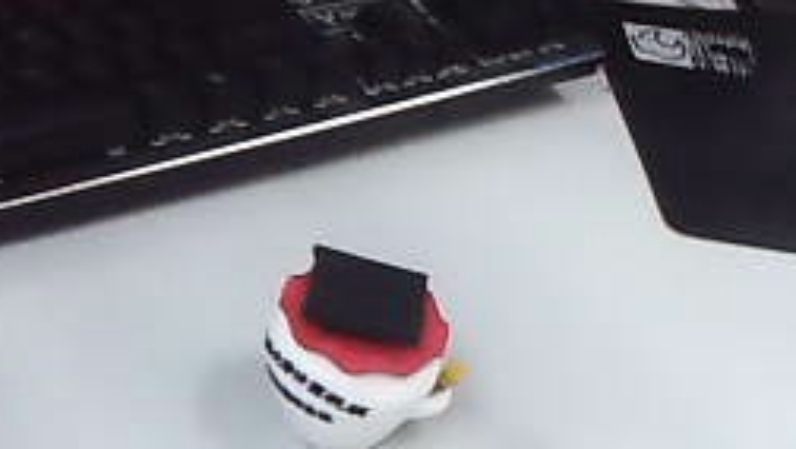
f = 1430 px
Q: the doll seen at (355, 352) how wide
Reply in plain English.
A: For the doll seen at (355, 352), the width is 5.5cm.
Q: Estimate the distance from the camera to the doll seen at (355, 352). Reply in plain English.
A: From the viewpoint of this photo, the doll seen at (355, 352) is 41.3cm away.
